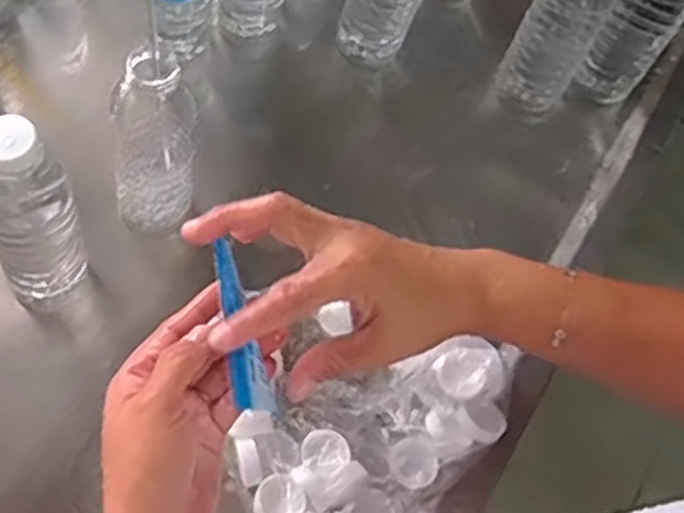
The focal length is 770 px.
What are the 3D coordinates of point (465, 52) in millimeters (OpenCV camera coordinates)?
(111, -188, 717)

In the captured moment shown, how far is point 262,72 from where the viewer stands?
70.0 centimetres

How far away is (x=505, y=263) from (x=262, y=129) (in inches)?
11.62

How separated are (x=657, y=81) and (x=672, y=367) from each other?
1.269 feet

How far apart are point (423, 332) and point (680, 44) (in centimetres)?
48.4

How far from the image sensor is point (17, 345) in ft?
1.720

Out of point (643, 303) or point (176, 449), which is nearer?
point (176, 449)

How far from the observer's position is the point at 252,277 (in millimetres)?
575

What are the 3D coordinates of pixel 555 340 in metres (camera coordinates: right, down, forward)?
(0.109, 0.043, 0.430)

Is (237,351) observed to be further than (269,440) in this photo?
No

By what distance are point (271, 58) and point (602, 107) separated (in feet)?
0.974

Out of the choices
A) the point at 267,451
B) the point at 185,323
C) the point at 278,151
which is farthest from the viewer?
the point at 278,151

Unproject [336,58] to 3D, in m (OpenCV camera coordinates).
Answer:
(-0.006, -0.180, 0.691)

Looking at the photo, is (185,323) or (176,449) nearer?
(176,449)

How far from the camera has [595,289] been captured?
1.423 ft

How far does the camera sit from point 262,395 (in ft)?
1.292

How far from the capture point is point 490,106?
0.705m

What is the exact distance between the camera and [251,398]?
38.8 cm

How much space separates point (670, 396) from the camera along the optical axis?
1.428ft

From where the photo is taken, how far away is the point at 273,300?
1.259 feet

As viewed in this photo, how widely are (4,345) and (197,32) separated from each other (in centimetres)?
31.5

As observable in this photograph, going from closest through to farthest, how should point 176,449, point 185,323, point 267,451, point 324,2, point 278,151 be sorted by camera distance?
1. point 176,449
2. point 185,323
3. point 267,451
4. point 278,151
5. point 324,2

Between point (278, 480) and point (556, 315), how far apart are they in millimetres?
202
